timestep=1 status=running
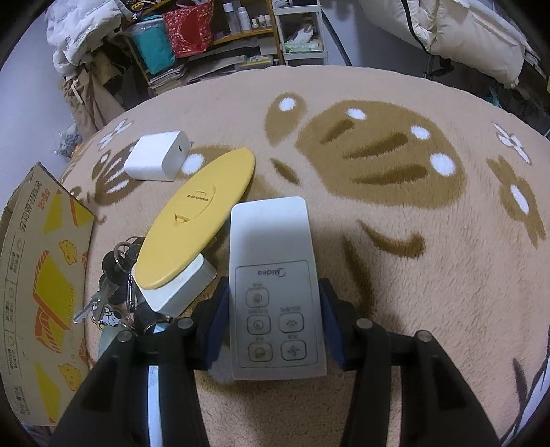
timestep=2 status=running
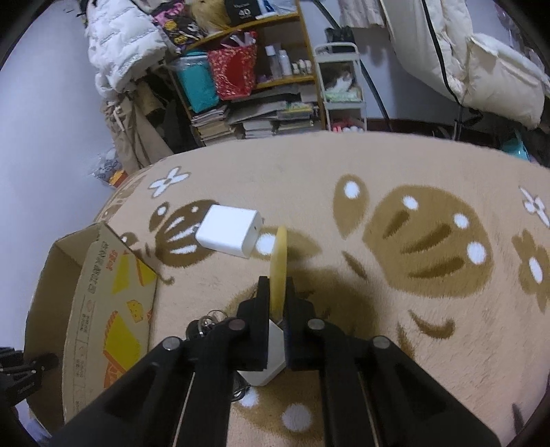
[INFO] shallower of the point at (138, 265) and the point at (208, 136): The point at (138, 265).
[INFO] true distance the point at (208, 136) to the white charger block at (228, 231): 99.7 cm.
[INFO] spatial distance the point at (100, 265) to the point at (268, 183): 23.9 cm.
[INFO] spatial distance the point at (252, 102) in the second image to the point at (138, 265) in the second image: 101.5 cm.
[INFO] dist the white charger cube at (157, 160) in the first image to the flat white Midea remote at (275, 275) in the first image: 15.9 cm.
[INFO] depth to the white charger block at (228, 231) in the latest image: 22.5 cm.
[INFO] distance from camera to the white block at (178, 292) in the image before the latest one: 11.8 cm.
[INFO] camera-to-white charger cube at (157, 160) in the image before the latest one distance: 17.5 cm.
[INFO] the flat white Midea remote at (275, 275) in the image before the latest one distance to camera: 11.1 cm.
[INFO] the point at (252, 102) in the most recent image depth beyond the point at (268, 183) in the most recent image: 65.1 cm.
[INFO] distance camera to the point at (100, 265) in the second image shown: 14.9 cm.
